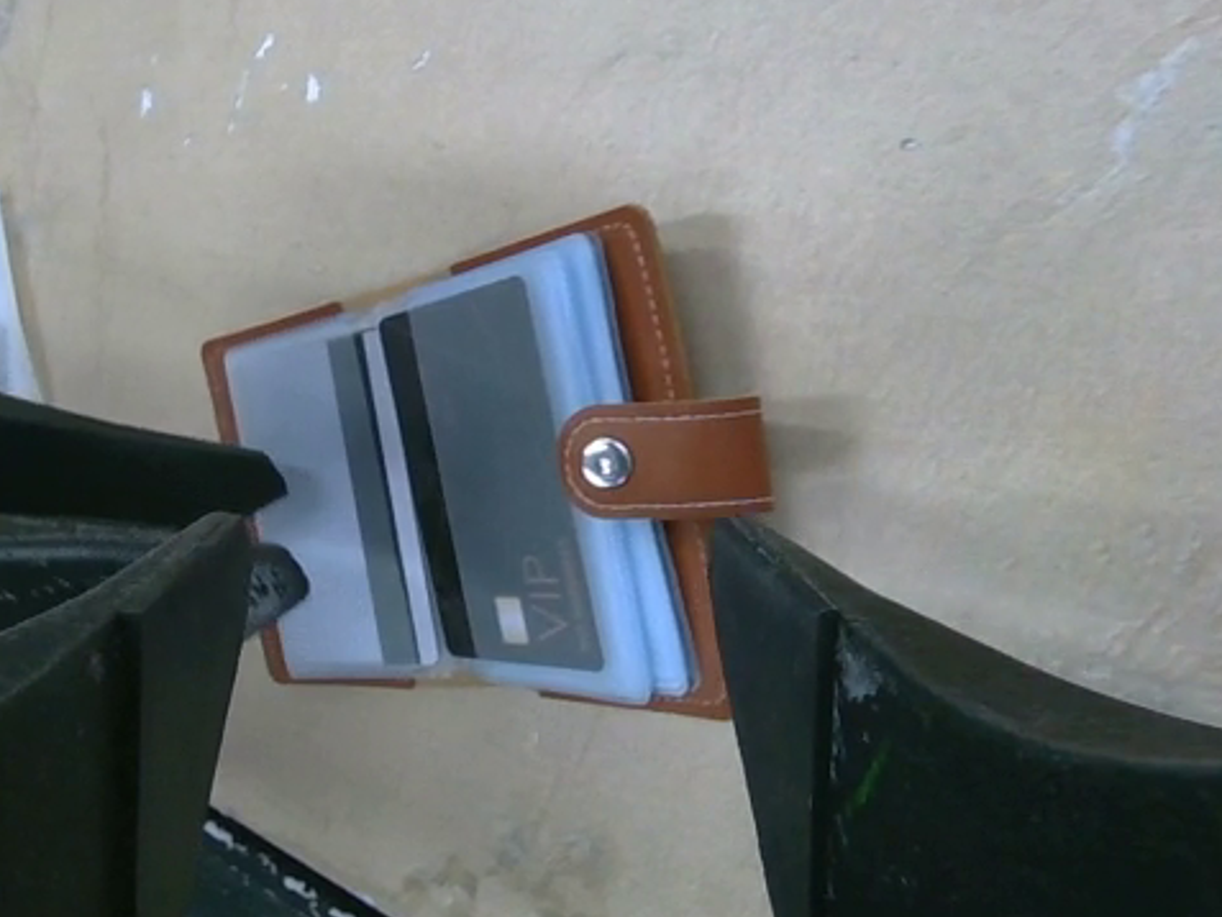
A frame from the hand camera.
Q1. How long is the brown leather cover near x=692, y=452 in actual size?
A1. About 0.037 m.

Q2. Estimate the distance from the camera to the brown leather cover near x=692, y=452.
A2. 0.181 m or so.

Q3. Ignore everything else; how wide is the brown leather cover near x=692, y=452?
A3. It measures about 0.022 m.

